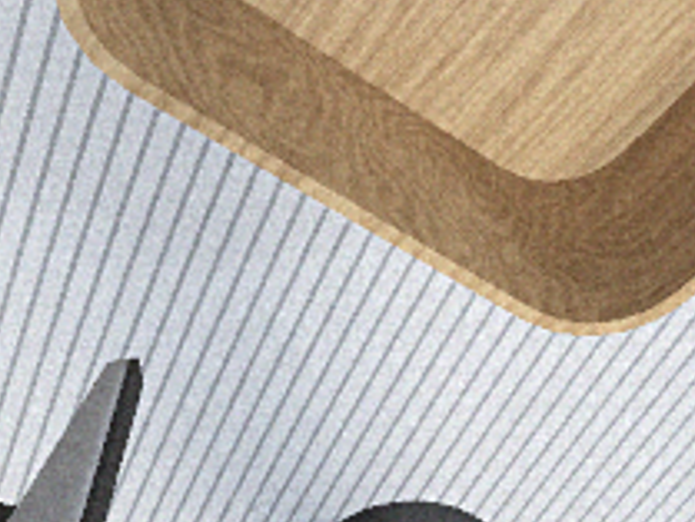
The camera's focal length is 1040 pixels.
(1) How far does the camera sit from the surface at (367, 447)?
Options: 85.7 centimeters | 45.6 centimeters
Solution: 45.6 centimeters
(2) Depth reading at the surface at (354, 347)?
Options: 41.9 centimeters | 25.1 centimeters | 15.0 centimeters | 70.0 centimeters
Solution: 41.9 centimeters
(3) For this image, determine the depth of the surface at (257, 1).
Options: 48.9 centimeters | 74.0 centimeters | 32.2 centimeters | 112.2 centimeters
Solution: 32.2 centimeters
